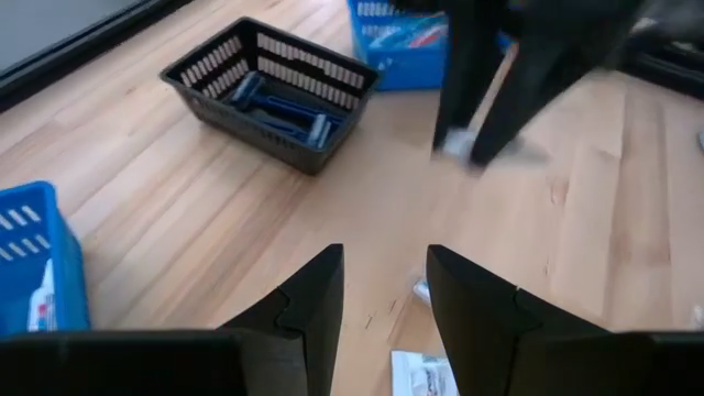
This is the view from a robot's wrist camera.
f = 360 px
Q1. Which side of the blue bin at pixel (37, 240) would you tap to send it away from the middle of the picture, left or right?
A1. Right.

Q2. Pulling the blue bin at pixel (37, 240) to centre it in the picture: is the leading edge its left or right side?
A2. Right.

